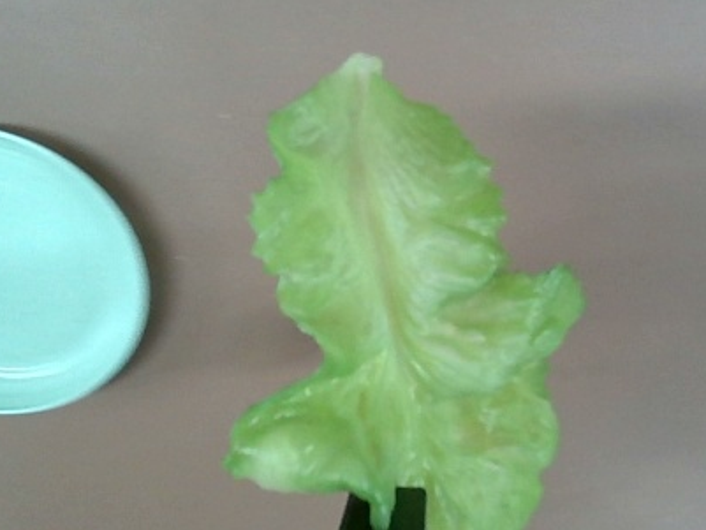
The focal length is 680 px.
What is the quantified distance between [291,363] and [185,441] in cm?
10.5

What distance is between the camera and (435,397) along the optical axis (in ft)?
0.470

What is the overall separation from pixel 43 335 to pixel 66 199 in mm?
102

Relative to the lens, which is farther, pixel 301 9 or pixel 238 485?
pixel 238 485

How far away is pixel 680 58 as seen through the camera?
44.2 centimetres

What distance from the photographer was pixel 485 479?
0.150m

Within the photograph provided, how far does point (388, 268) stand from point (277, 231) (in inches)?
0.97

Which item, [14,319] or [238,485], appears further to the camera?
[238,485]

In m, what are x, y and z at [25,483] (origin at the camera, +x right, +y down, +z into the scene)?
(-0.249, 0.168, 0.549)

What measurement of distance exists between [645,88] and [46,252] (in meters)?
0.419

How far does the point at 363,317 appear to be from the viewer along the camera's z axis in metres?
0.142

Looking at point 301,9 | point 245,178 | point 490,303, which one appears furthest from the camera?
point 245,178

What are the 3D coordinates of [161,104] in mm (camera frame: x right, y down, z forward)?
(-120, -101, 451)

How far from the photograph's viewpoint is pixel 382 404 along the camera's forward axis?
0.144 m

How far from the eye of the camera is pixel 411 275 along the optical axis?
13.7cm

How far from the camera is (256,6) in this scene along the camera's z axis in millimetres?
430

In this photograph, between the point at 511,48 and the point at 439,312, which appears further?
the point at 511,48

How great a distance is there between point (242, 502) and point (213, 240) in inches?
8.84

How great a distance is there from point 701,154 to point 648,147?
4.1 cm

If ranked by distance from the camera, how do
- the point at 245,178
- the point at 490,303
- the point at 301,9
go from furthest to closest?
1. the point at 245,178
2. the point at 301,9
3. the point at 490,303

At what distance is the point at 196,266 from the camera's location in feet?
1.606

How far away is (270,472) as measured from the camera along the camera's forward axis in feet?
0.468

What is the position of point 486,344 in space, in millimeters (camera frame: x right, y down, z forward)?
(28, 16, 138)
